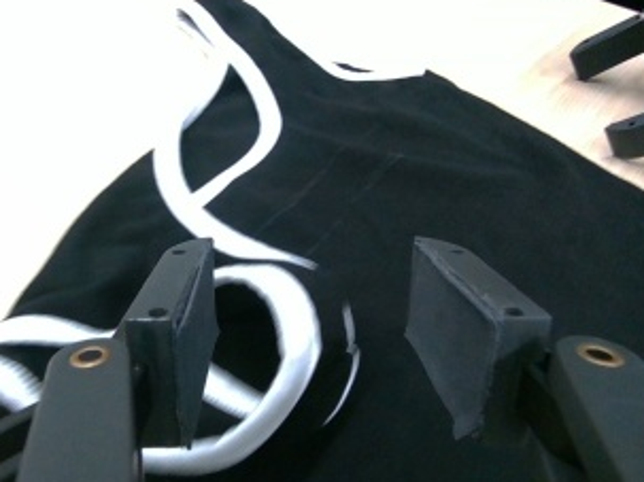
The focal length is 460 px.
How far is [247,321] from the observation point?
0.575 ft

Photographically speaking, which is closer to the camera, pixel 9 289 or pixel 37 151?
pixel 9 289

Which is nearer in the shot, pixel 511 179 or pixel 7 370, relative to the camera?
pixel 7 370

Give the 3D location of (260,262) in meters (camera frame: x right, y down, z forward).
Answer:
(-0.027, 0.009, 0.197)

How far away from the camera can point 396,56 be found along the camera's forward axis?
1.083 ft

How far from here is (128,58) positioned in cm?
29.1

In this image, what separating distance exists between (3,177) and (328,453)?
19.7 cm

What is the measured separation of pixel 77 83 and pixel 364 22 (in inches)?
8.48

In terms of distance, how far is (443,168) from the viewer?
25.0 cm

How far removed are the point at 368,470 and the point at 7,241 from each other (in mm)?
174

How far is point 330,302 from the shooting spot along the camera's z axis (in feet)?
0.62

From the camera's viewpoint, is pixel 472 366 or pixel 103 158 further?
pixel 103 158

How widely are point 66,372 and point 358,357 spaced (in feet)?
0.42

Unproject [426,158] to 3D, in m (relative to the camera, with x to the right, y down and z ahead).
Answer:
(0.055, -0.045, 0.255)

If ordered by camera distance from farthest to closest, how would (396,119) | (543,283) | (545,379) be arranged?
1. (396,119)
2. (543,283)
3. (545,379)

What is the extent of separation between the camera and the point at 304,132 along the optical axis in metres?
0.26

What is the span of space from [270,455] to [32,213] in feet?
0.50

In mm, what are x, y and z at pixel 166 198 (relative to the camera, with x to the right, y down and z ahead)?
(-74, -20, 214)

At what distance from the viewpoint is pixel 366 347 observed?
179mm

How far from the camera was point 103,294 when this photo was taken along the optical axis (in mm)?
174

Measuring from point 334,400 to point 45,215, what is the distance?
15.2 centimetres

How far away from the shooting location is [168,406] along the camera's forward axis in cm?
7.2

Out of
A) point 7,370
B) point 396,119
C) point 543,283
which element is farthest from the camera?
point 396,119
